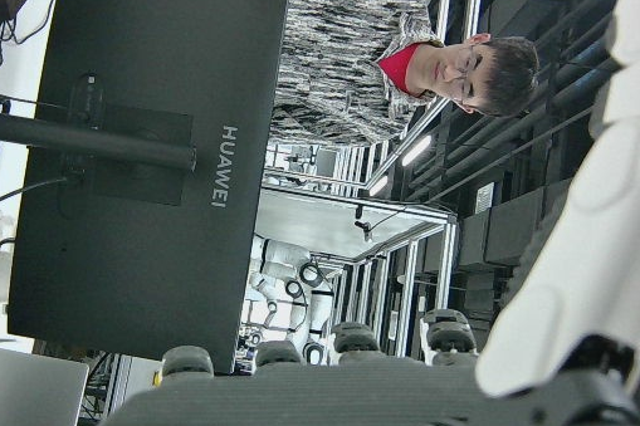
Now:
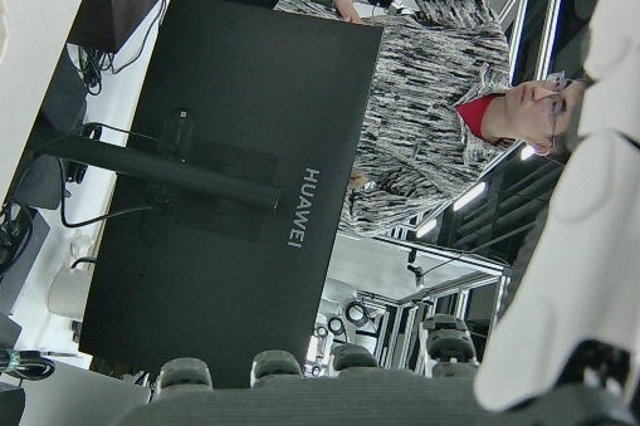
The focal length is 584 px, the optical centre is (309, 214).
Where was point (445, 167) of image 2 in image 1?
[375, 121]
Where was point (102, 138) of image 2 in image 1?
[10, 112]
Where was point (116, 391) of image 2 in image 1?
[52, 370]
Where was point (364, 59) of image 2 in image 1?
[274, 10]
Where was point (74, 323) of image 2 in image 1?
[5, 306]
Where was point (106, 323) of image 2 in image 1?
[33, 302]
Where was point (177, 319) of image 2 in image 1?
[106, 291]
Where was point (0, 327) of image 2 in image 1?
out of view
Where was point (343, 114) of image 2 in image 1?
[257, 68]
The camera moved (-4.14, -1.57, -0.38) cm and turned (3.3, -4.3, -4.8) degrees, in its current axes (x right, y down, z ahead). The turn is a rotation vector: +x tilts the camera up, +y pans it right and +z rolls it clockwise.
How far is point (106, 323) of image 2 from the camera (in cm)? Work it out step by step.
Match in image 1: (33, 302)
Lens distortion: small
Without the rotation = (33, 302) rotated by (-3.3, 4.3, 4.8) degrees = (75, 312)
Shift in x = 75 - 106 = -31 px
Pixels from centre = 75 - 309 = -234 px
Depth = (focal length * move right - pixels from centre * move ahead) / shift = (584 * (-4.14) - (-234) * (-0.38)) / (-31) = (-2417.76 - 88.92) / (-31) = -2506.68 / (-31) = 80.9 cm
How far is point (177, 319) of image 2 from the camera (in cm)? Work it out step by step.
Match in image 1: (106, 291)
Lens distortion: small
Without the rotation = (106, 291) rotated by (-3.3, 4.3, 4.8) degrees = (145, 308)
Shift in x = 145 - 177 = -32 px
Pixels from centre = 145 - 309 = -164 px
Depth = (focal length * move right - pixels from centre * move ahead) / shift = (584 * (-4.14) - (-164) * (-0.38)) / (-32) = (-2417.76 - 62.32) / (-32) = -2480.08 / (-32) = 77.5 cm
